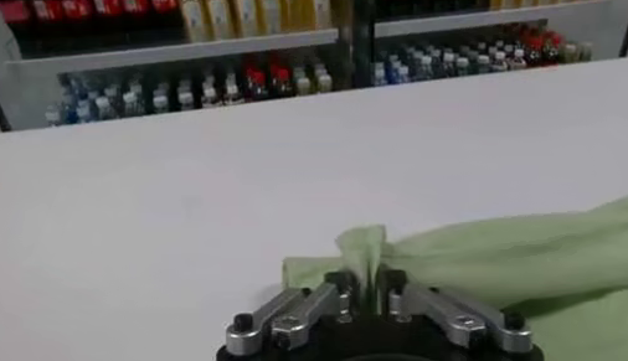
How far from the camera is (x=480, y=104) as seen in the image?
0.511 meters

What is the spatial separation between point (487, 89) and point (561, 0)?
1091 millimetres

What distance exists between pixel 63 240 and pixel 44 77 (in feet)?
4.071

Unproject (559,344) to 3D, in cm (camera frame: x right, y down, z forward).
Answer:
(14.2, 9.5, 22.6)

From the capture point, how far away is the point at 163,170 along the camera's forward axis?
16.76 inches

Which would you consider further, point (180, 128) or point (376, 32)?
point (376, 32)

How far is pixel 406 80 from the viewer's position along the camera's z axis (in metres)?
1.366

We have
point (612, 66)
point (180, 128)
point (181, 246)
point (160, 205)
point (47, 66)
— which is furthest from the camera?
point (47, 66)

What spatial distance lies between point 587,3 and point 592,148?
1234mm

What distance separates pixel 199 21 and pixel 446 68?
0.800 m

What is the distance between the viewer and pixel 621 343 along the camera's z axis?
22.2 cm

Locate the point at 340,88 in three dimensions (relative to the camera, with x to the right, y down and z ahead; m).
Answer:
(0.090, -0.300, 1.338)

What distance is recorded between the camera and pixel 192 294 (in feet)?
0.947

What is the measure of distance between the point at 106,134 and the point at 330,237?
33.0 cm

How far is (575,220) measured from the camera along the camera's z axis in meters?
0.301

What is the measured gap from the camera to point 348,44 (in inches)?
46.61

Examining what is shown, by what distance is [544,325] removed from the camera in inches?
9.49

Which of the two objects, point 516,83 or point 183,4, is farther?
point 183,4

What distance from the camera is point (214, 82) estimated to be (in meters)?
1.336

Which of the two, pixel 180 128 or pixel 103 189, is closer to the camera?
pixel 103 189

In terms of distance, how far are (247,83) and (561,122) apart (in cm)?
101.4

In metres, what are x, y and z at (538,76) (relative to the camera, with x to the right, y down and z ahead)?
(0.330, -0.153, 0.579)

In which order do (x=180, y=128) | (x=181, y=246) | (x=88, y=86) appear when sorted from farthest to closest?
(x=88, y=86) > (x=180, y=128) > (x=181, y=246)
